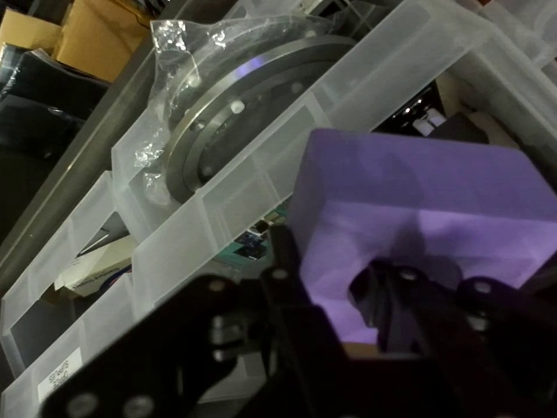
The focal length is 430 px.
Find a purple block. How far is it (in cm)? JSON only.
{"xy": [404, 198], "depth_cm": 12.4}
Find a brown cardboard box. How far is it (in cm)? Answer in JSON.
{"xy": [105, 33], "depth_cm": 59.8}
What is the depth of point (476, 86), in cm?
22.4
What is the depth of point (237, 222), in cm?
26.4
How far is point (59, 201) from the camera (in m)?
0.46
